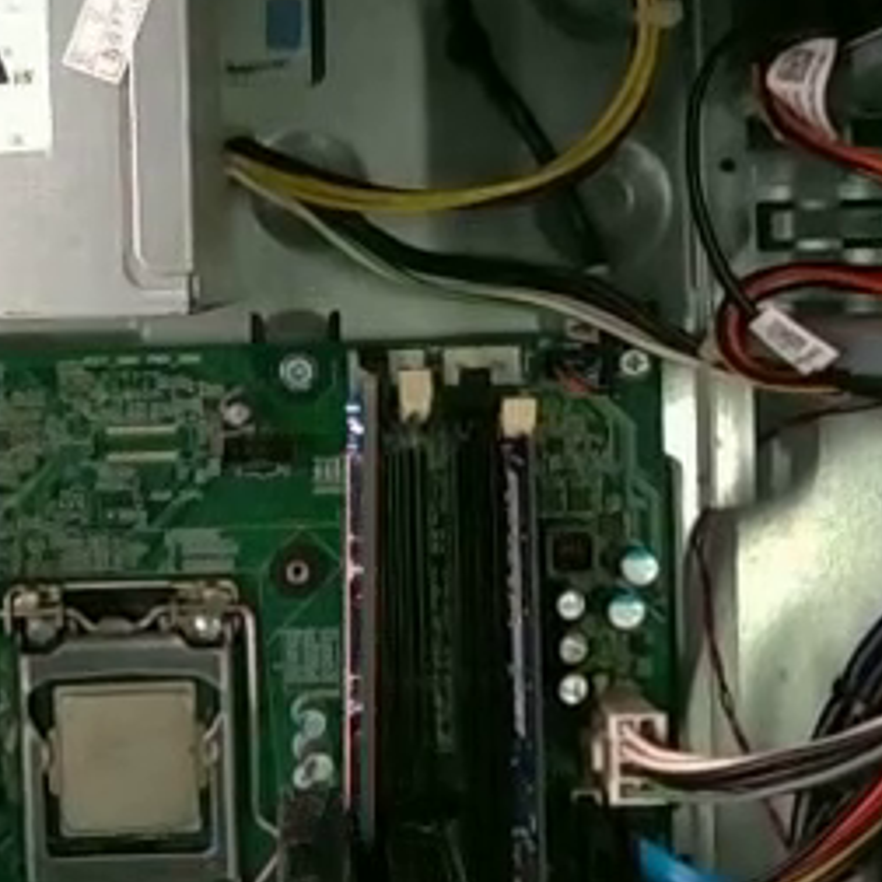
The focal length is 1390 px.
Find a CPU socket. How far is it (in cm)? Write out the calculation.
Position in the image: (124, 680)
Edge pixels: (22, 738), (236, 738)
Span in the image = 236 - 22 = 214 px
Actual span ≈ 4.5 cm
Distance from the camera = focal length × actual span / span in the image = 1390 × 4.5 / 214 = 29.2 cm
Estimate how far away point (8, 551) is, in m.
0.30
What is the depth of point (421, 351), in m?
0.30
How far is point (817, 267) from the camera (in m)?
0.26
